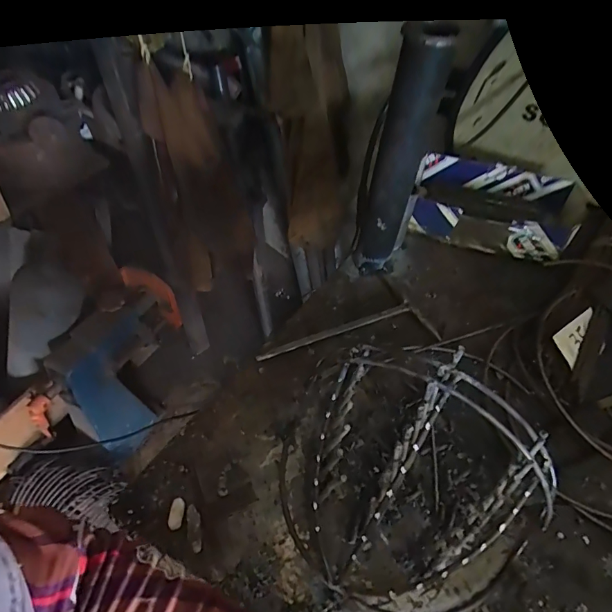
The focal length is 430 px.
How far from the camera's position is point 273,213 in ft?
5.03

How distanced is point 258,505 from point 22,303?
0.95 meters

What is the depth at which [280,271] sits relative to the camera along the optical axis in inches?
63.43

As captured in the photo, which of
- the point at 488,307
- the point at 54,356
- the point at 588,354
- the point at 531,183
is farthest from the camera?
the point at 54,356

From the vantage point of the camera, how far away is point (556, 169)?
2.191 ft

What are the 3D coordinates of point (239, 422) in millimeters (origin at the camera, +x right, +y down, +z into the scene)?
(-69, 121, 443)

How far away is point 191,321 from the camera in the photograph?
1437 millimetres

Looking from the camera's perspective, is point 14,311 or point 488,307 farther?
point 14,311

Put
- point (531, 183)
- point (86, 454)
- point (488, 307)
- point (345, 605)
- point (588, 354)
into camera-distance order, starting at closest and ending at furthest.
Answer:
point (345, 605) → point (588, 354) → point (488, 307) → point (531, 183) → point (86, 454)

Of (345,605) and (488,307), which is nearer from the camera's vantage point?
(345,605)

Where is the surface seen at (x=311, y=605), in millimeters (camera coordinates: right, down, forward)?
(4, 244, 347)

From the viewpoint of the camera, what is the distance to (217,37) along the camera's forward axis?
986mm

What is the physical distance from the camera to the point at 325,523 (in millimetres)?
386

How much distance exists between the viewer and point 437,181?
0.69m

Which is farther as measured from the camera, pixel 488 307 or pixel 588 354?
pixel 488 307

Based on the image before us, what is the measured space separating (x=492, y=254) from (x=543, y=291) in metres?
0.09

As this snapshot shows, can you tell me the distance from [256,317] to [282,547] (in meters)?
1.07

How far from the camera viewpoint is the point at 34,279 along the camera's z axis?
1003 millimetres

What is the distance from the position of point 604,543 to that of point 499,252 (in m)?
0.37

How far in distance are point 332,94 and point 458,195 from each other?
17.22 inches

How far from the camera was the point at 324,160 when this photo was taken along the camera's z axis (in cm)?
102.2

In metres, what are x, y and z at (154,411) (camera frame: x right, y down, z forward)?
(-0.465, 0.323, 1.303)

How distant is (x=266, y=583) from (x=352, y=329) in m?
0.28
